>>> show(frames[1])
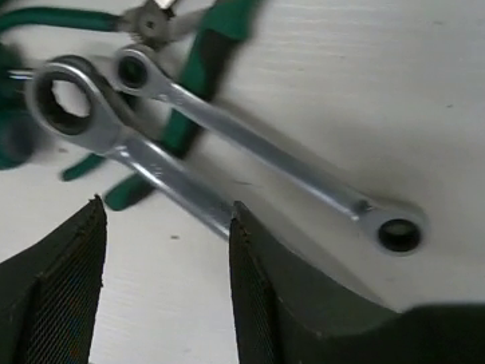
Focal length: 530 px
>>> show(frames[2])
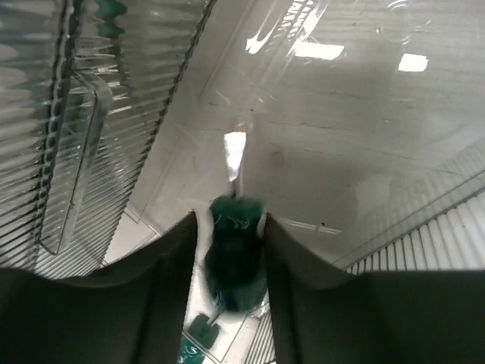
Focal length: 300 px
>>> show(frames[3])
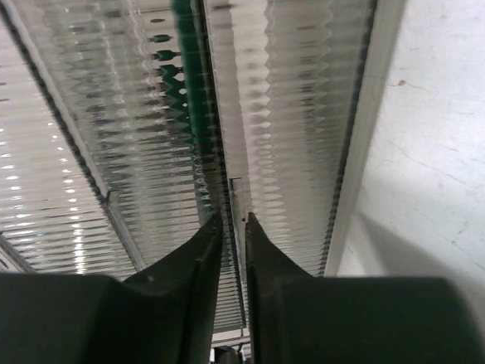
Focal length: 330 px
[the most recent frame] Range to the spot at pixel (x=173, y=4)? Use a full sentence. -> Relative to the camera, the spot at pixel (x=173, y=4) sits at a depth of 3.8 inches.
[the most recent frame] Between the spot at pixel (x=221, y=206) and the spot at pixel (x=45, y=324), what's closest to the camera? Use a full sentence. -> From the camera's viewpoint, the closer of the spot at pixel (x=221, y=206) and the spot at pixel (x=45, y=324) is the spot at pixel (x=45, y=324).
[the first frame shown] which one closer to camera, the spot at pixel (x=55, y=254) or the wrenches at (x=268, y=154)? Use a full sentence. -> Out of the spot at pixel (x=55, y=254) and the wrenches at (x=268, y=154), closest to the camera is the spot at pixel (x=55, y=254).
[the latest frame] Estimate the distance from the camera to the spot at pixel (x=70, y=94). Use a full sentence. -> Seen from the camera, the spot at pixel (x=70, y=94) lies at a depth of 4.3 inches.
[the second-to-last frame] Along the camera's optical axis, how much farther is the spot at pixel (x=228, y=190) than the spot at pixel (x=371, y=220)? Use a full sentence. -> The offset in depth of the spot at pixel (x=228, y=190) relative to the spot at pixel (x=371, y=220) is 1.2 inches.
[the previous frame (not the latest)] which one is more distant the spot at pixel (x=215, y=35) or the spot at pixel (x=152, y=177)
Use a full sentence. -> Between the spot at pixel (x=215, y=35) and the spot at pixel (x=152, y=177), the greater distance from the camera belongs to the spot at pixel (x=152, y=177).
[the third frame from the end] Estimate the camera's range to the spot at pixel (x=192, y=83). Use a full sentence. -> From where the picture was taken, the spot at pixel (x=192, y=83) is about 7.9 inches away.
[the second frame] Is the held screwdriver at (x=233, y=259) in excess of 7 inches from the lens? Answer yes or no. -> no
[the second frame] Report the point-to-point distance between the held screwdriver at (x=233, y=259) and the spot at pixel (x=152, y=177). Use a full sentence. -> A straight line from the held screwdriver at (x=233, y=259) to the spot at pixel (x=152, y=177) would be 4.5 inches long.
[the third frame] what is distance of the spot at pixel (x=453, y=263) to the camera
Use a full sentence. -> From where the picture was taken, the spot at pixel (x=453, y=263) is about 3.4 inches away.
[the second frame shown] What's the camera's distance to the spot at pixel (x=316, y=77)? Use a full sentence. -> The estimated depth of the spot at pixel (x=316, y=77) from the camera is 5.7 inches.
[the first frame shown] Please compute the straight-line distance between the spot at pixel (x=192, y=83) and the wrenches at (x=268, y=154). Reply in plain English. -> Straight-line distance, the spot at pixel (x=192, y=83) to the wrenches at (x=268, y=154): 1.6 inches.
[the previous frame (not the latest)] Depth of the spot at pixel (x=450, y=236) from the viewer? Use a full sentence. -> The spot at pixel (x=450, y=236) sits 6.0 inches from the camera.
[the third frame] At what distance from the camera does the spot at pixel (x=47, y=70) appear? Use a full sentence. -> The spot at pixel (x=47, y=70) sits 4.0 inches from the camera.
